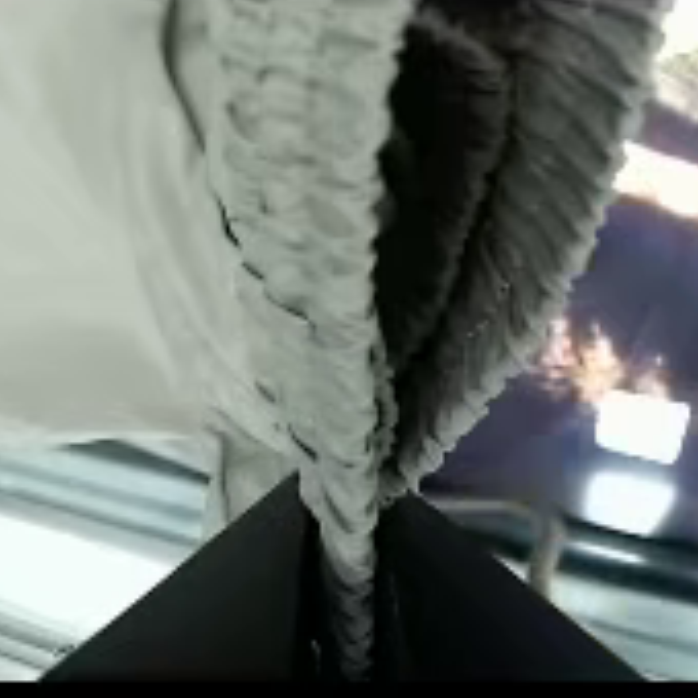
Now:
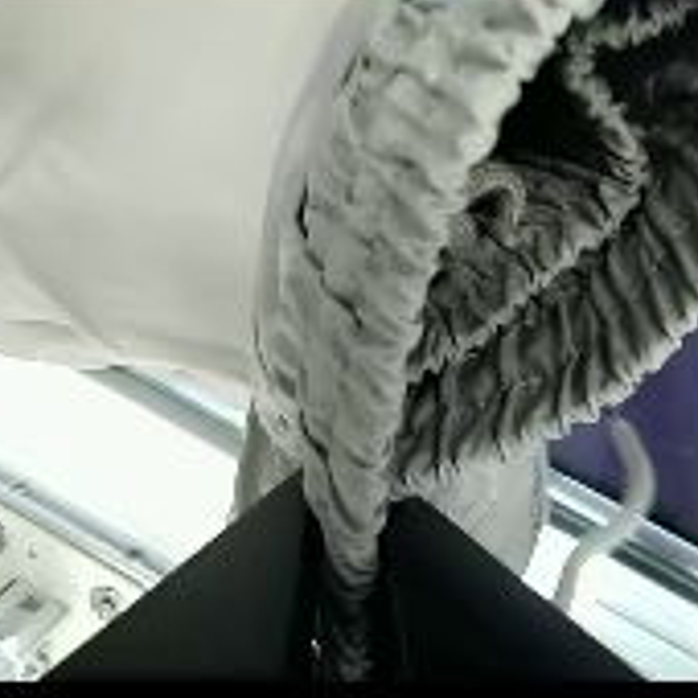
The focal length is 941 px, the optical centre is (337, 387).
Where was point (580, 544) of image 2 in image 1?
hidden
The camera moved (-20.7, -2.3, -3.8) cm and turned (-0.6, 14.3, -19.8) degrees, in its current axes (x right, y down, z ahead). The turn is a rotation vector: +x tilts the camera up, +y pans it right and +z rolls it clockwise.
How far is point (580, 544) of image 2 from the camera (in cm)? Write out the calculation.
Same point in image 1: hidden, so can't triangulate
Depth ≈ 43.3 cm
